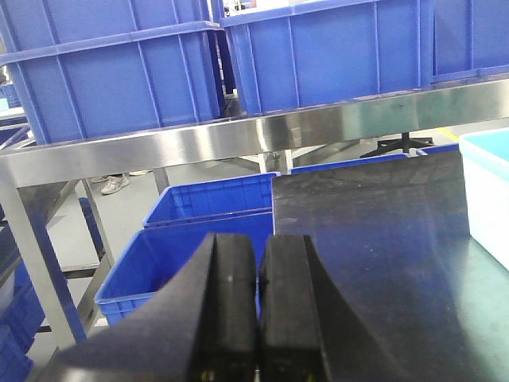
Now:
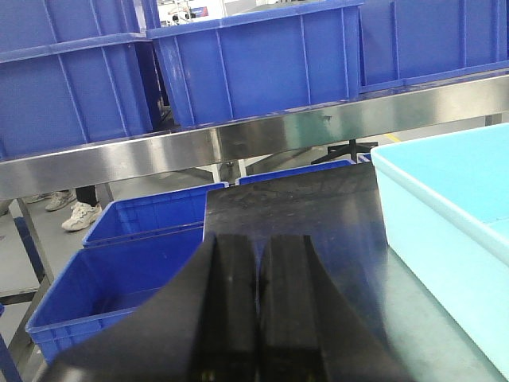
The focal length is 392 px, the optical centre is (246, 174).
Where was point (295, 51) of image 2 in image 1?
[367, 39]
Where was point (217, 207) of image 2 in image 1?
[284, 192]
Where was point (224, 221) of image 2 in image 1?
[292, 206]
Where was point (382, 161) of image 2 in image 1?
[474, 150]
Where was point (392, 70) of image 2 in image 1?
[466, 60]
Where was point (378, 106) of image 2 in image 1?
[454, 96]
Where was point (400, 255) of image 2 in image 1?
[485, 247]
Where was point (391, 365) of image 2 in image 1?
on the gripper
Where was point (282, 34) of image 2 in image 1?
[354, 22]
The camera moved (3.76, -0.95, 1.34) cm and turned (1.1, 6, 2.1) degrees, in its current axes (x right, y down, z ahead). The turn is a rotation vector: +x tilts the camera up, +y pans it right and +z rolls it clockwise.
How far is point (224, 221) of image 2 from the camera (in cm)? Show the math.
Same point in image 1: (292, 206)
Lens distortion: small
With the camera's turn undone = (292, 206) rotated by (-1.1, -6, -2.1) degrees = (252, 212)
Parallax in x = 252 - 224 = 28 px
Pixels from centre = 252 - 246 = 6 px
Depth = (focal length * move right - pixels from centre * move ahead) / parallax = (392 * 3.76 - 6 * 1.34) / 28 = (1473.92 - 8.04) / 28 = 1465.88 / 28 = 52.4 cm
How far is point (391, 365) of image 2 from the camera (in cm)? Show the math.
Same point in image 1: it moves with the camera, so can't triangulate
Estimated depth ~ 6.7 cm
